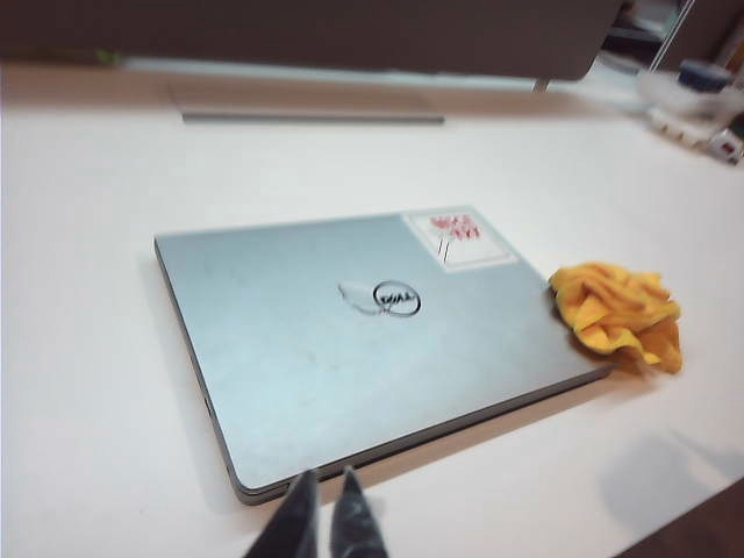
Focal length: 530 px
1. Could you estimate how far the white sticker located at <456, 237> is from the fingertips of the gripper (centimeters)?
~43.5 centimeters
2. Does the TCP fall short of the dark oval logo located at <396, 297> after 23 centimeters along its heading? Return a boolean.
true
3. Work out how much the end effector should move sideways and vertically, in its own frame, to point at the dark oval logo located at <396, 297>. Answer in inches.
right: 0.7 inches, down: 5.5 inches
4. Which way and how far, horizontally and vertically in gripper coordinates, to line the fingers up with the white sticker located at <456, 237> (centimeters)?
right: 7.8 centimeters, down: 13.4 centimeters
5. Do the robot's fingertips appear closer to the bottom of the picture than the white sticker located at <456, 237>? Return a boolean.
true
